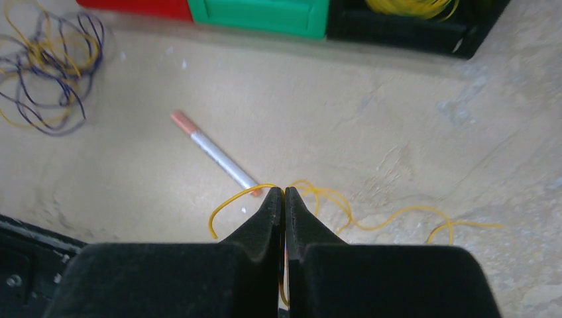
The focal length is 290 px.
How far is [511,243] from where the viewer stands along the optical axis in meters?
0.272

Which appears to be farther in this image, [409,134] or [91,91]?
[91,91]

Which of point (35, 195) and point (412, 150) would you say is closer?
point (412, 150)

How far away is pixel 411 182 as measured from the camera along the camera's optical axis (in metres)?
0.280

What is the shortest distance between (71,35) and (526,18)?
1.486 ft

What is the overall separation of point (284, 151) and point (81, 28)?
26.3 centimetres

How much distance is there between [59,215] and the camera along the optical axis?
0.347 meters

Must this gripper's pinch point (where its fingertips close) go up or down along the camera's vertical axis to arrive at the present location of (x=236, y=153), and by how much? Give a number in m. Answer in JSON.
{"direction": "up", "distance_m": 0.026}

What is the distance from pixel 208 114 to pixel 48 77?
0.651 ft

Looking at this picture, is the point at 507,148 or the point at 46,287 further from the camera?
the point at 46,287

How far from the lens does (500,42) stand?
0.830 ft

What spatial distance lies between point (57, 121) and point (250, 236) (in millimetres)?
363

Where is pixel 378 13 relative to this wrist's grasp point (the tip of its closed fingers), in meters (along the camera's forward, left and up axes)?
(0.075, -0.074, 0.133)

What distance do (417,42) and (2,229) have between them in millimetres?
516

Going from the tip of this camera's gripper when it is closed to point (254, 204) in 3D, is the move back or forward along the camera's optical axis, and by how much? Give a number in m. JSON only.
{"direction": "forward", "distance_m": 0.158}

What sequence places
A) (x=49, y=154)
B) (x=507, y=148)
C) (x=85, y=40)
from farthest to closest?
1. (x=49, y=154)
2. (x=85, y=40)
3. (x=507, y=148)

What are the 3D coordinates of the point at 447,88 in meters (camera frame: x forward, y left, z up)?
(0.264, -0.149, 0.070)

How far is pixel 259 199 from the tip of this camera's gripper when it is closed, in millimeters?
160

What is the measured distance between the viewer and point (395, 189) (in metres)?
0.283

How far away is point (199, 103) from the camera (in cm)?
30.2

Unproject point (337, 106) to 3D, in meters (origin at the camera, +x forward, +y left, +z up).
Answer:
(0.281, -0.050, 0.056)

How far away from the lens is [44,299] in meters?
0.356

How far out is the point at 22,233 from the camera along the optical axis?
35.8 cm

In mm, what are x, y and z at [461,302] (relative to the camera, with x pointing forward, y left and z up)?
(30, -18, -15)

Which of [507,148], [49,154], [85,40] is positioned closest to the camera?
[507,148]

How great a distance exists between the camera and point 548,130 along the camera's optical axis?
0.256 m

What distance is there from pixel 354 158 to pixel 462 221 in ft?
0.397
